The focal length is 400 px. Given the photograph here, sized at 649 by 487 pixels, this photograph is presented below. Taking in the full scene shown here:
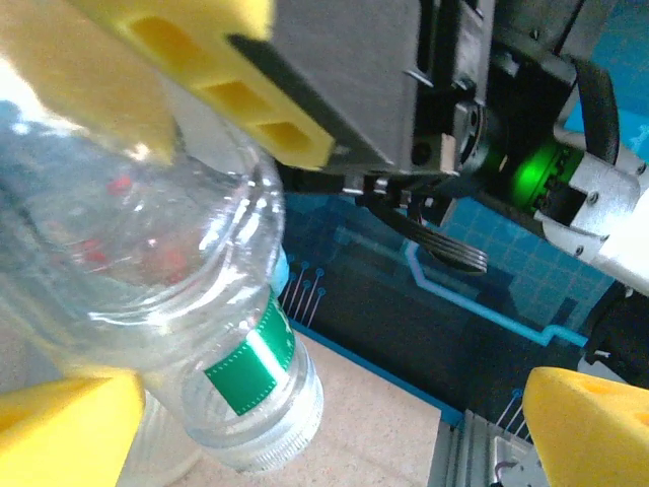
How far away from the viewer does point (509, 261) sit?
692 mm

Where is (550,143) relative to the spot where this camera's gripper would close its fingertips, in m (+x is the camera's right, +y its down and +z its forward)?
(0.101, -0.079, 0.085)

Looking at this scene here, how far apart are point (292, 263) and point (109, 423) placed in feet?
2.584

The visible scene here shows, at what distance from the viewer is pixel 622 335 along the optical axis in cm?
34.9

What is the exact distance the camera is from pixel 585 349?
1.252 ft

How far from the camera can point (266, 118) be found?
0.213ft

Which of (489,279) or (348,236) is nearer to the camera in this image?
(489,279)

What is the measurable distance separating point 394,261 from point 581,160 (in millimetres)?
610

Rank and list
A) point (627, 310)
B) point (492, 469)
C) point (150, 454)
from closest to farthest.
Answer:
point (627, 310), point (150, 454), point (492, 469)

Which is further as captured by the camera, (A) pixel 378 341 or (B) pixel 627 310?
(A) pixel 378 341

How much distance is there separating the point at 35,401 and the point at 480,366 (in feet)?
2.622

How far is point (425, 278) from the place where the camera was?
759 millimetres

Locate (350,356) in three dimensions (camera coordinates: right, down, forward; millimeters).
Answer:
(55, 241, 838)

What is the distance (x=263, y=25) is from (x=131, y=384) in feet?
0.268

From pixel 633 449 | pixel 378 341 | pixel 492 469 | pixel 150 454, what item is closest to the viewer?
pixel 633 449

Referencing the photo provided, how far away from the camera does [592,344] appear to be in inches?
14.68

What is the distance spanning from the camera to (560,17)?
0.157 metres

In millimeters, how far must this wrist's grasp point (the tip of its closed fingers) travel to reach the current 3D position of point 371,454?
603

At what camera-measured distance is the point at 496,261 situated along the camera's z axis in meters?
0.700

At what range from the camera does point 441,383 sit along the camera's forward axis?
79.6cm

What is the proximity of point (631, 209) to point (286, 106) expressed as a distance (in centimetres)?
20.7

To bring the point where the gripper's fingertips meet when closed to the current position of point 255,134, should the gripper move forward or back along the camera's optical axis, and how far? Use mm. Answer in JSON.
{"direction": "back", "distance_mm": 23}

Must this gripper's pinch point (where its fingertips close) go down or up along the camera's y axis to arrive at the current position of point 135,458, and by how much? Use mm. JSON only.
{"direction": "down", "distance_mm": 190}

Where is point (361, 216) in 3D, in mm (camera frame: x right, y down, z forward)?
(73, -52, 782)

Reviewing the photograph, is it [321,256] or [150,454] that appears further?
[321,256]

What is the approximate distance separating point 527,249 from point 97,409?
2.356 ft

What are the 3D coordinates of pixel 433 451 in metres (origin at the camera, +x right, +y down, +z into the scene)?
(0.183, 0.351, 0.659)
